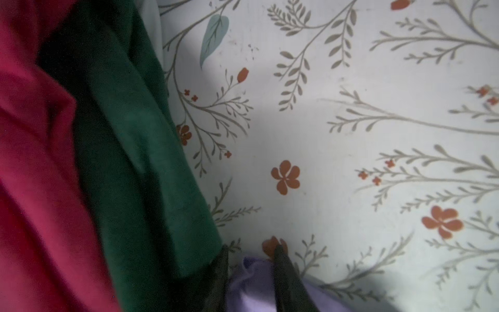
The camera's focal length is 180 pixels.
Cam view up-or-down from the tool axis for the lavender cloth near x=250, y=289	down
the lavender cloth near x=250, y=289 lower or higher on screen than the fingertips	lower
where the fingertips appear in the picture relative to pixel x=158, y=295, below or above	above
